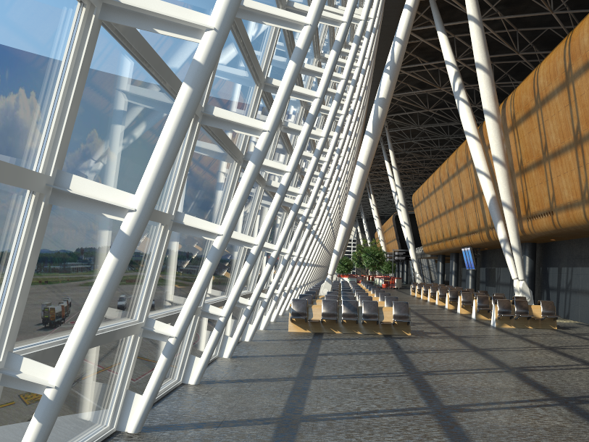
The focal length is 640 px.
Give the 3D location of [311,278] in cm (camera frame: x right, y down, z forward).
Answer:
(99, 326, 3593)

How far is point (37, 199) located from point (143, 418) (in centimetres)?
330

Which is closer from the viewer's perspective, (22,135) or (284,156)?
(22,135)

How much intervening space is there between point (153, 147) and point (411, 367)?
7.06 meters

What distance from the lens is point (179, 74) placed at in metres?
5.81

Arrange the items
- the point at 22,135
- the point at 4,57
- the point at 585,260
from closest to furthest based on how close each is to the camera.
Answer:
the point at 4,57
the point at 22,135
the point at 585,260

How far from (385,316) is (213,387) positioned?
8.72 m

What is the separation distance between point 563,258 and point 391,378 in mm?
17249

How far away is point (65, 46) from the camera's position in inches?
148

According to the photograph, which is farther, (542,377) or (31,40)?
(542,377)

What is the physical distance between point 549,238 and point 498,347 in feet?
34.4

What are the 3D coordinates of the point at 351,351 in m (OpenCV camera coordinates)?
(1.18, 2.71, 13.10)

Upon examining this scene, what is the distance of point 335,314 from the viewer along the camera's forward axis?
55.1ft

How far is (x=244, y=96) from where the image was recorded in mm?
8622

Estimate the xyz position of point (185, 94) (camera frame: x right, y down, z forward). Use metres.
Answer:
(-0.62, -0.72, 3.75)

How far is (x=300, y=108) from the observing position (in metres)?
14.5

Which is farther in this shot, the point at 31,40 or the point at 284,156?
the point at 284,156

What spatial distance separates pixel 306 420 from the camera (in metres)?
6.99

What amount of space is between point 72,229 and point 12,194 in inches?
34.8

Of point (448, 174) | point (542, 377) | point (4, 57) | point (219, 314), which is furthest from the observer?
point (448, 174)

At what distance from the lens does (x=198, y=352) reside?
10184 mm

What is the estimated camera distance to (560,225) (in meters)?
20.1

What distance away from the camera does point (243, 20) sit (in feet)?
24.8
